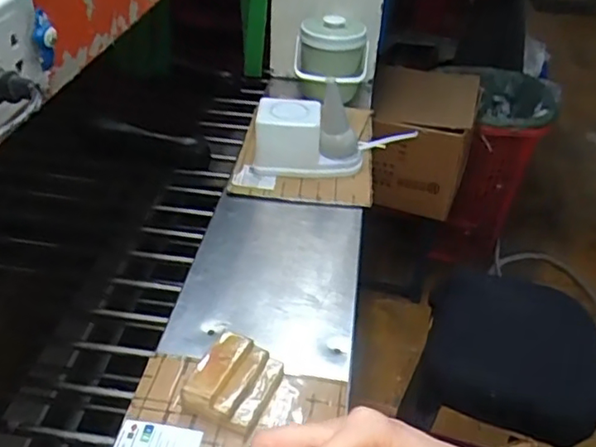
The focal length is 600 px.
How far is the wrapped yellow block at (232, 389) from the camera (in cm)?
66.6
